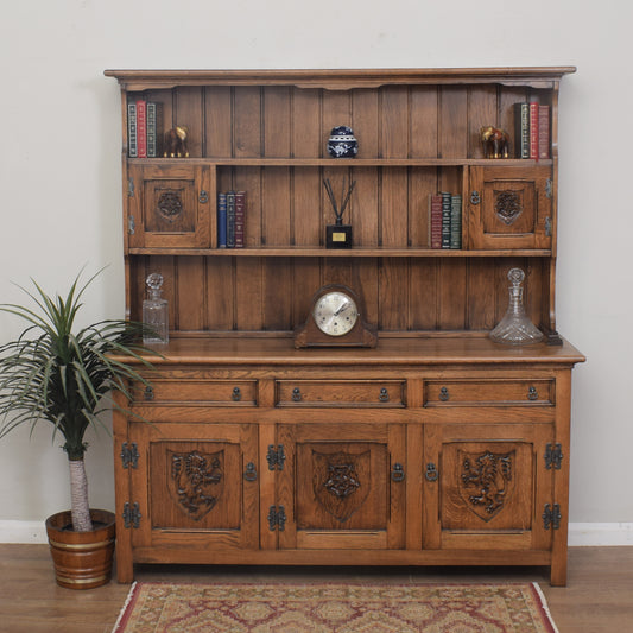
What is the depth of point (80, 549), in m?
3.71
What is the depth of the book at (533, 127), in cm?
381.1
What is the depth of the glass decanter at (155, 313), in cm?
388.5
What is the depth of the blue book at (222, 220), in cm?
386.5
